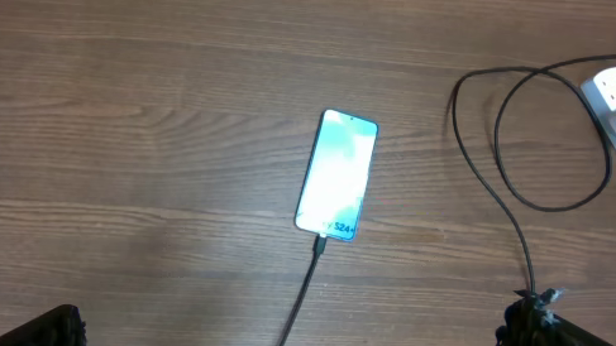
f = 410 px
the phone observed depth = 50.4 centimetres
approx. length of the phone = 15.6 centimetres
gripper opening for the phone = 7.4 centimetres
